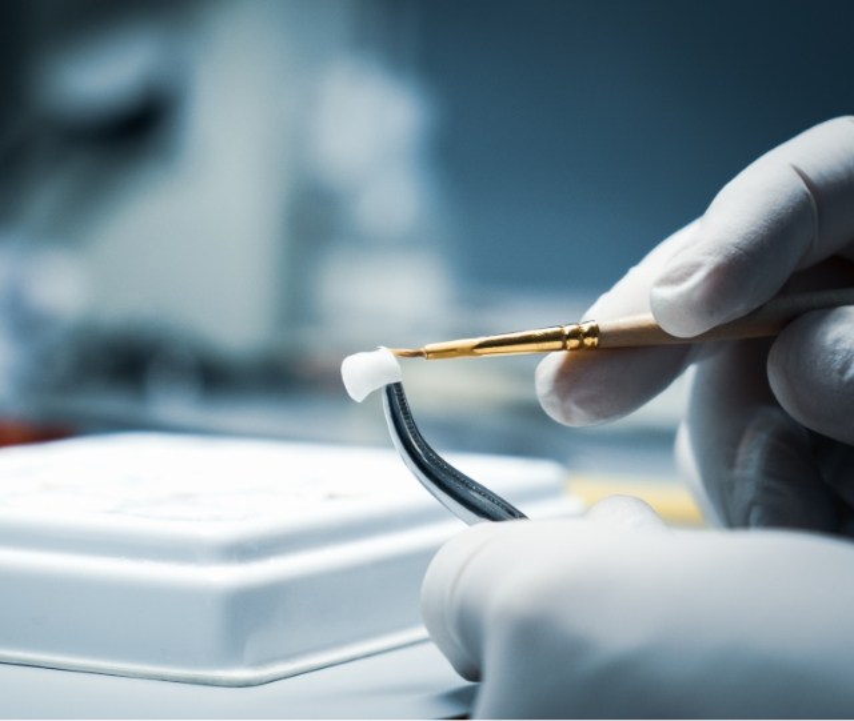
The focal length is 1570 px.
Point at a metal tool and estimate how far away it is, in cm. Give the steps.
Pixel: (439, 468)
Endpoints: (383, 388), (491, 520)
Span in the image = sqrt((491 - 383)^2 + (520 - 388)^2) = 171 px
True span ≈ 2.9 cm
Distance = focal length * true span / span in the image = 1570 * 2.9 / 171 = 26.6 cm
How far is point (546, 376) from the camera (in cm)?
28.3
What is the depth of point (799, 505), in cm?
30.0
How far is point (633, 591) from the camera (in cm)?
22.7
